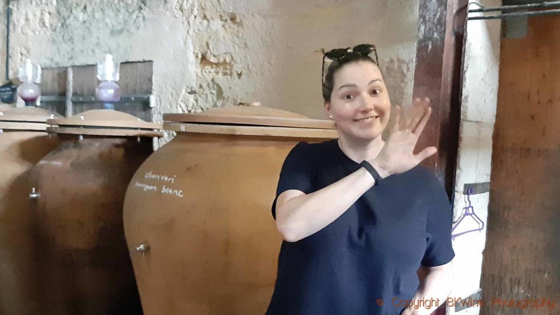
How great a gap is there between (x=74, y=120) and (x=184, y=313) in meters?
0.90

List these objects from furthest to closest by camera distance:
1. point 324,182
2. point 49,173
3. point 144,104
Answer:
point 144,104, point 49,173, point 324,182

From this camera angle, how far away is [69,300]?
1735 mm

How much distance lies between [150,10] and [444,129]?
166 centimetres

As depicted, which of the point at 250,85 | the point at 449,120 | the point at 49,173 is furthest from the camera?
the point at 250,85

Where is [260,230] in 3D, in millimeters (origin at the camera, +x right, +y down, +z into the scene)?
(-48, 179, 1086)

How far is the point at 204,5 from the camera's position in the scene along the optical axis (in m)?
2.12

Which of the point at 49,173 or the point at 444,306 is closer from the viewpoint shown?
the point at 444,306

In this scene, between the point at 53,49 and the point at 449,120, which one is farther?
the point at 53,49

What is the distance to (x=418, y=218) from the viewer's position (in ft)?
2.67

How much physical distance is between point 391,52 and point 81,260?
139 centimetres

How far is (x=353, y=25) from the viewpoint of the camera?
1681 millimetres

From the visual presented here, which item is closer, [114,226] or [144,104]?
[114,226]

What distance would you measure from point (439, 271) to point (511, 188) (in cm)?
83

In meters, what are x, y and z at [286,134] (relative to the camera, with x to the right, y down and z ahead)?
(0.02, -0.06, 1.16)

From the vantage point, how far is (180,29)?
2.20 meters

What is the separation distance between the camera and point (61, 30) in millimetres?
2734

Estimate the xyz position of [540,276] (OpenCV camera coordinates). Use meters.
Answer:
(0.89, 0.41, 1.52)

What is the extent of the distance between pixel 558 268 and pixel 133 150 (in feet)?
5.19

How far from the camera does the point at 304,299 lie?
2.64ft

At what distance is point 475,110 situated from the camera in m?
1.48

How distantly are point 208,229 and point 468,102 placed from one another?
93cm

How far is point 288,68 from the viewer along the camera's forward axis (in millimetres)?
1845
